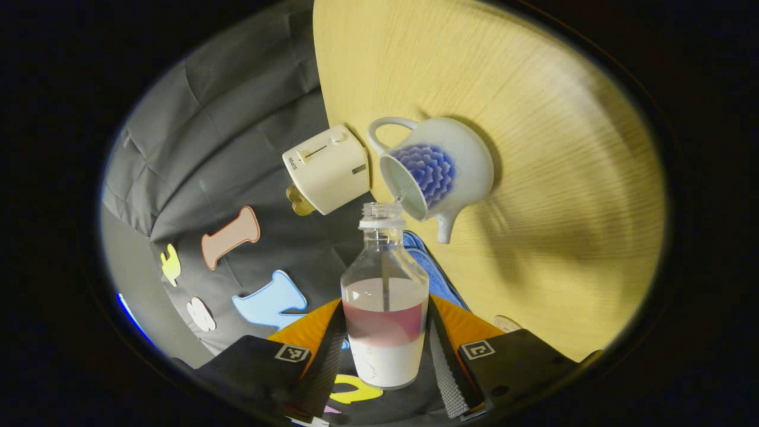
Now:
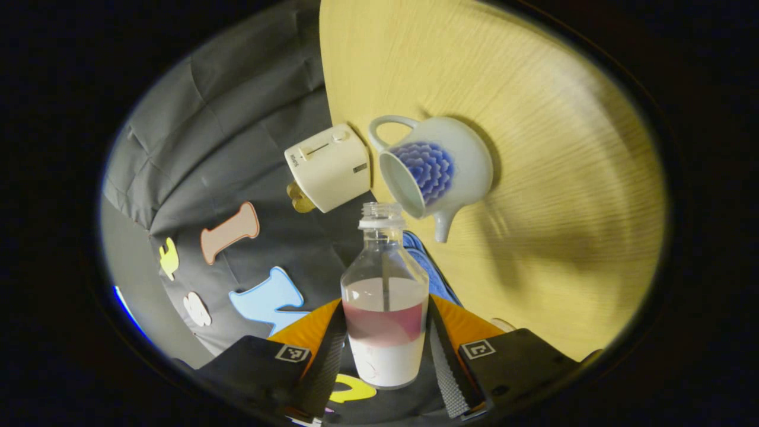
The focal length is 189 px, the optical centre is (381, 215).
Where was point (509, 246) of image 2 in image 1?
[511, 244]
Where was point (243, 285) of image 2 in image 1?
[246, 289]
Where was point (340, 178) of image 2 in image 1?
[339, 180]
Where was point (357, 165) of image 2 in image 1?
[356, 166]
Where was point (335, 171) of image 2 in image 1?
[334, 173]
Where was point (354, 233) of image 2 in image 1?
[354, 234]
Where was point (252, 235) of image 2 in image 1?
[253, 239]
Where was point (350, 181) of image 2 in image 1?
[349, 183]
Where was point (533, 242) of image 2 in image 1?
[535, 240]
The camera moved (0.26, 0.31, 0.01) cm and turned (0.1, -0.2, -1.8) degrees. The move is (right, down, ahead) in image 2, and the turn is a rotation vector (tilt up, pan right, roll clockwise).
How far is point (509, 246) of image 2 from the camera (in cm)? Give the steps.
Same point in image 1: (511, 244)
Lens distortion: too large to triangulate
Estimated depth ≈ 17.2 cm
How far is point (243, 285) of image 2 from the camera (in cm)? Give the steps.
Same point in image 1: (246, 289)
Lens distortion: too large to triangulate
Estimated depth ≈ 49.1 cm
